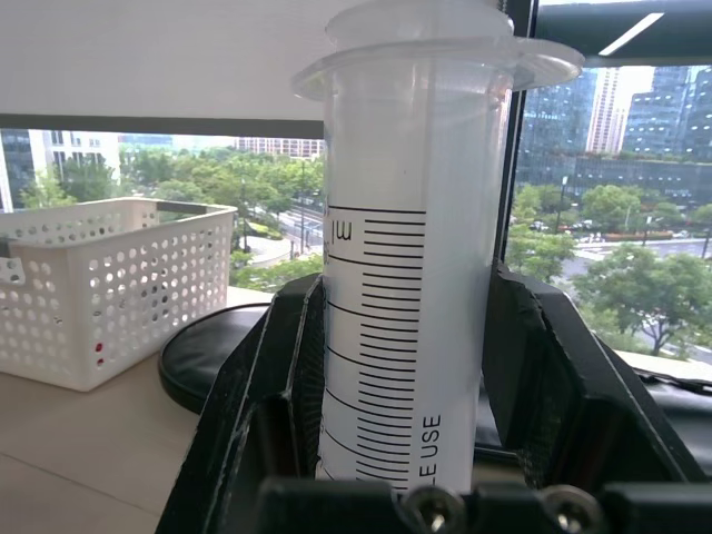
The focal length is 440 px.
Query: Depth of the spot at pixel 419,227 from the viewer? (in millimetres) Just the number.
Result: 80
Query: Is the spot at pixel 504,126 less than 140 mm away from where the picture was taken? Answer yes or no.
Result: Yes
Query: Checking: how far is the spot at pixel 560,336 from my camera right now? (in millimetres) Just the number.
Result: 65
